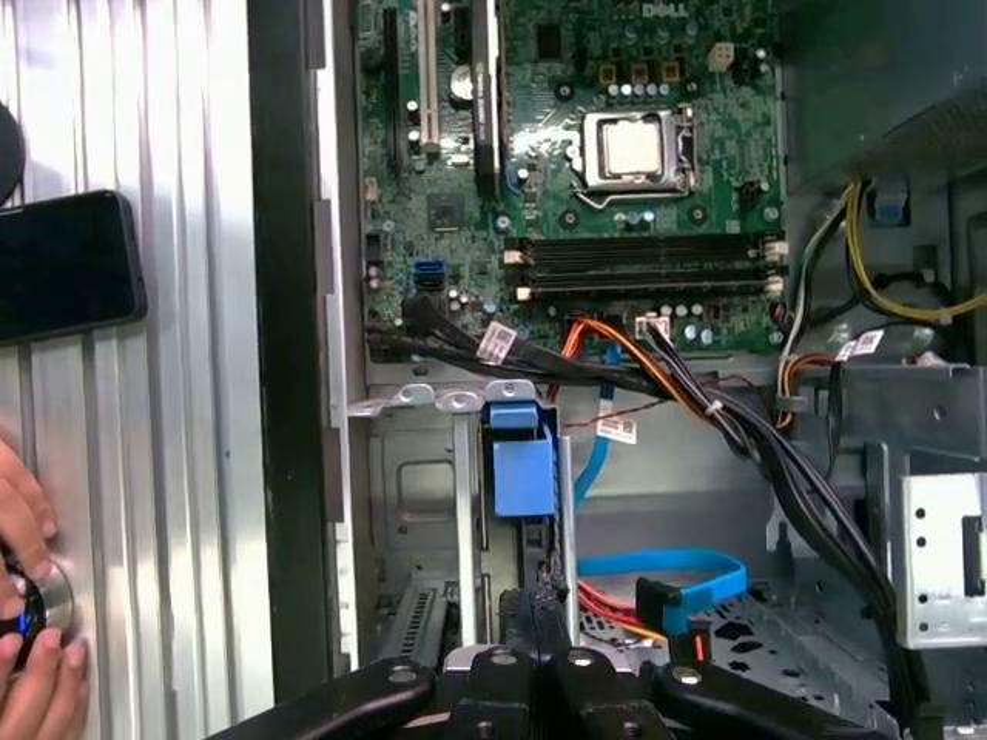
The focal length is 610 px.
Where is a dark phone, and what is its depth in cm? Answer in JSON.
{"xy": [67, 267], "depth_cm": 35.6}
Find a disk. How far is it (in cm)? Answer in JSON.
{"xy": [520, 464], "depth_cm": 21.5}
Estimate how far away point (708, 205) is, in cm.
35.4
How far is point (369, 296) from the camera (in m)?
0.350
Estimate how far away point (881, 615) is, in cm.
23.9
